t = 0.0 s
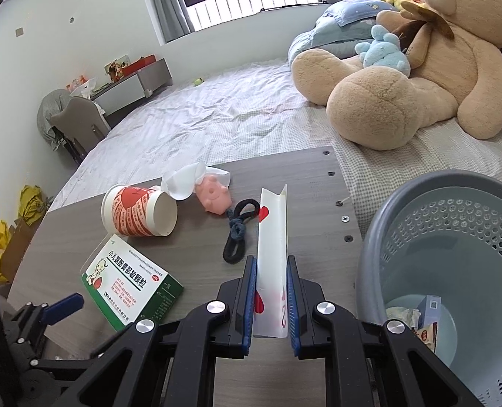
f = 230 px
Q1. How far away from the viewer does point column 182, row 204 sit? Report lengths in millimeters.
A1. 300 millimetres.

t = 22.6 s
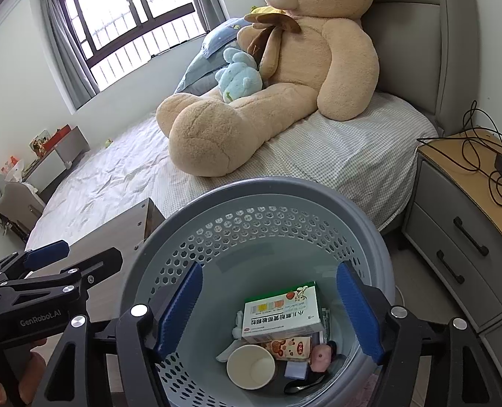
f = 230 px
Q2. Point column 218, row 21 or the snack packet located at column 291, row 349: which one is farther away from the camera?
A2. Point column 218, row 21.

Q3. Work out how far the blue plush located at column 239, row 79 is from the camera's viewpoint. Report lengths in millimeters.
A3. 631 millimetres.

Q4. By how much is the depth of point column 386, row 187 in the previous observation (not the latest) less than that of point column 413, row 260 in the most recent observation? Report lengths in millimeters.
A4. 265 millimetres.

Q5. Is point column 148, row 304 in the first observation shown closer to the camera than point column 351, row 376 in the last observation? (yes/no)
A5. No.

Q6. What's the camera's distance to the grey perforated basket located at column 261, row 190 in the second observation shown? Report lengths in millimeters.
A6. 263 millimetres.

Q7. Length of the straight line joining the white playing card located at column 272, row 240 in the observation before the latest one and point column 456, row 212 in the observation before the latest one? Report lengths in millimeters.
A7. 255 millimetres.

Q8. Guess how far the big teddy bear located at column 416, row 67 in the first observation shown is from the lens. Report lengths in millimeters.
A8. 494 millimetres.

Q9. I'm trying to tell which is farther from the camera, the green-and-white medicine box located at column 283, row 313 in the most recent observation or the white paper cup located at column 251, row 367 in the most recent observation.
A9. The green-and-white medicine box.

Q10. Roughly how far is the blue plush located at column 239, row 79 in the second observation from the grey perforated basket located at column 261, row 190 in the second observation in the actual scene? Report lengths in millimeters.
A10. 525 millimetres.

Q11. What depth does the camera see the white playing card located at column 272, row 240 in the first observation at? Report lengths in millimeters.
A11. 118 millimetres.

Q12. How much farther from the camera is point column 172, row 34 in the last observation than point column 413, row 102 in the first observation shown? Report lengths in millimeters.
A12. 1181 millimetres.

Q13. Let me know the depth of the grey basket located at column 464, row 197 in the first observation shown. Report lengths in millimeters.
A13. 179 millimetres.

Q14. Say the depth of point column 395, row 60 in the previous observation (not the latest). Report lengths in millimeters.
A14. 457 millimetres.

